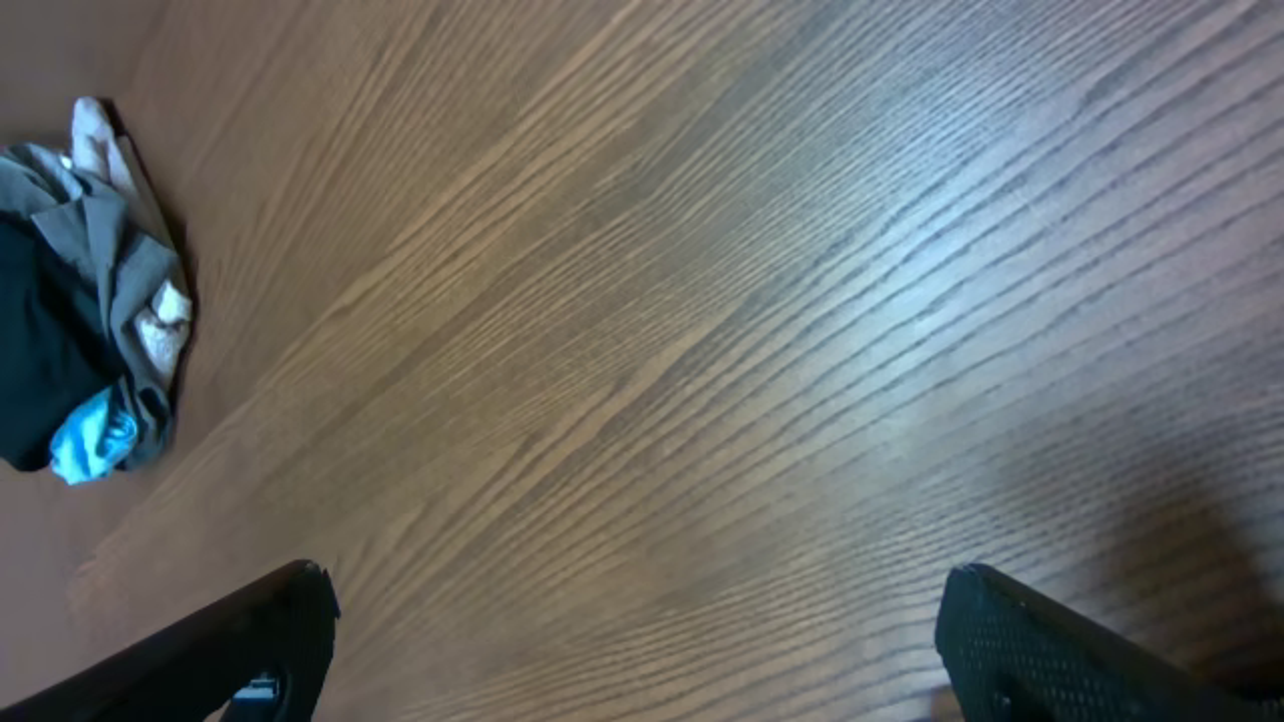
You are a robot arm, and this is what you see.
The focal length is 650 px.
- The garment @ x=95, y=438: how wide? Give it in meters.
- 0.057 m
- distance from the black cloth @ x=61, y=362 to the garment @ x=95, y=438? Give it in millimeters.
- 80 mm
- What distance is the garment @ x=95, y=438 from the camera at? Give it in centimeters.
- 57.8 cm
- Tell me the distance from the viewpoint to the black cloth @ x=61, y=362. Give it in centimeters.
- 53.7 cm
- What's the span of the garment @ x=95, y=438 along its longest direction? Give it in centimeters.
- 8.6 cm
